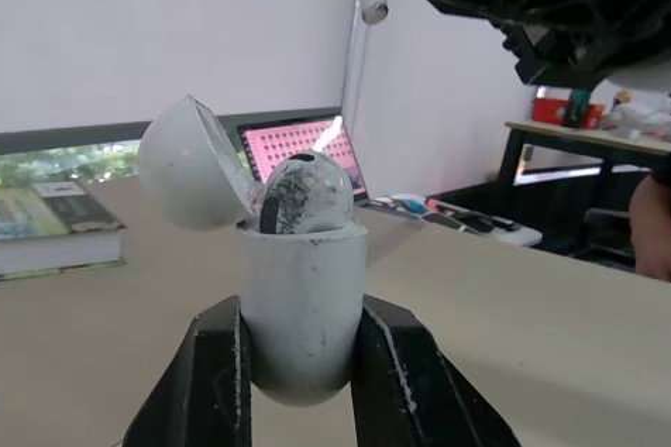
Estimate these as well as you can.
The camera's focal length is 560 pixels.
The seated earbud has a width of 13 millimetres.
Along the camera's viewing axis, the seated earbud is 80 millimetres out.
